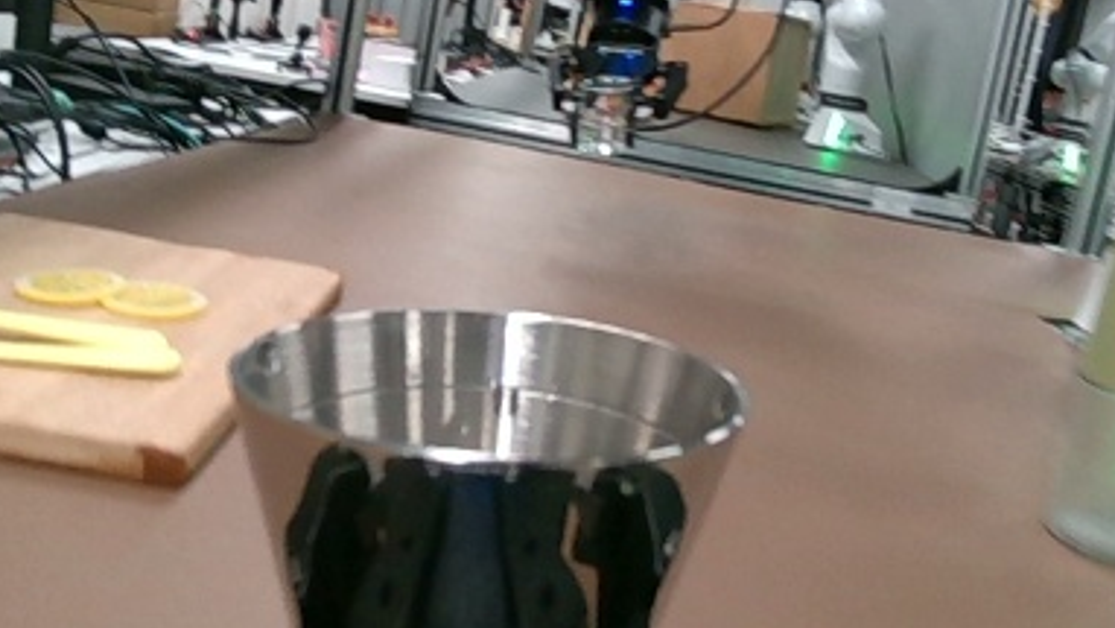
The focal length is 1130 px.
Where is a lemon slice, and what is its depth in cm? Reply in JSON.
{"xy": [147, 299], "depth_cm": 62.4}
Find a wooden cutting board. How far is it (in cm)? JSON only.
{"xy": [121, 427], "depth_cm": 46.5}
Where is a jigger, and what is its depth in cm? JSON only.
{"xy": [485, 486], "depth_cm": 8.2}
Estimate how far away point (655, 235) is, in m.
1.240
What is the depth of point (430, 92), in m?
2.438
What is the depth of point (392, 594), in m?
0.083
